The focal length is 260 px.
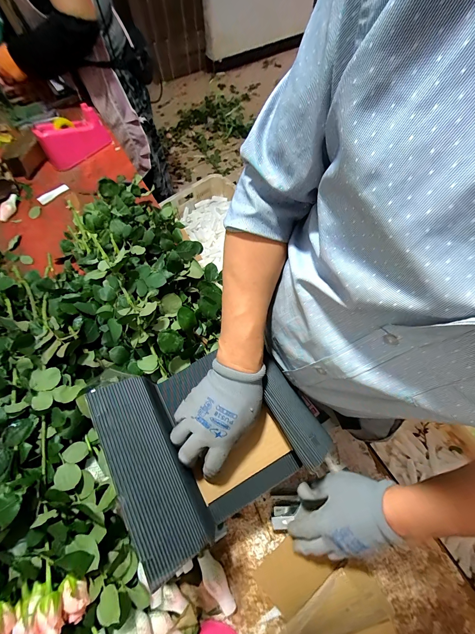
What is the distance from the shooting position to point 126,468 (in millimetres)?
297

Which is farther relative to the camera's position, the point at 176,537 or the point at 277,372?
the point at 277,372

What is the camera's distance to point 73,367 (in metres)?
0.475

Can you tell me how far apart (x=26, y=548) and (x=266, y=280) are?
0.458 meters

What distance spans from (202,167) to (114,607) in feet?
8.217

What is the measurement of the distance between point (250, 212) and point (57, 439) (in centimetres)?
45.1

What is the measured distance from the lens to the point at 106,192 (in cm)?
60.2

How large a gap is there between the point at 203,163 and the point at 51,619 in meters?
2.584

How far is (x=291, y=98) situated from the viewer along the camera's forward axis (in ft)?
0.739

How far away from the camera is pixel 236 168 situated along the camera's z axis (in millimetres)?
2194

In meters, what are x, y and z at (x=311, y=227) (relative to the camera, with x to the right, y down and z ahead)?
(0.083, -0.100, 0.291)

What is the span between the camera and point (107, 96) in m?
1.015

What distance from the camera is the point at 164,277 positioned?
0.471 m

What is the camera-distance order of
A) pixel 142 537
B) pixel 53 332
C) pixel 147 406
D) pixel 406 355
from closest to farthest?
pixel 406 355 → pixel 142 537 → pixel 147 406 → pixel 53 332

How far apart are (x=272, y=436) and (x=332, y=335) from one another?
0.644 ft

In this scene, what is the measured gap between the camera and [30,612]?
30.7cm

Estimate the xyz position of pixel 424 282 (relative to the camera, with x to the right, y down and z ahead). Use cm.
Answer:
(11.5, -2.1, 16.0)

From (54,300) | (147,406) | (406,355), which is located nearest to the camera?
(406,355)

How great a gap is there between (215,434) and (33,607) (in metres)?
0.296

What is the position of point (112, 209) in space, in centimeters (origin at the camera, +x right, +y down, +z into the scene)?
(-27.6, -23.9, 57.9)

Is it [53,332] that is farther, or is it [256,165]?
[53,332]

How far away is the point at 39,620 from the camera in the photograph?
11.90 inches
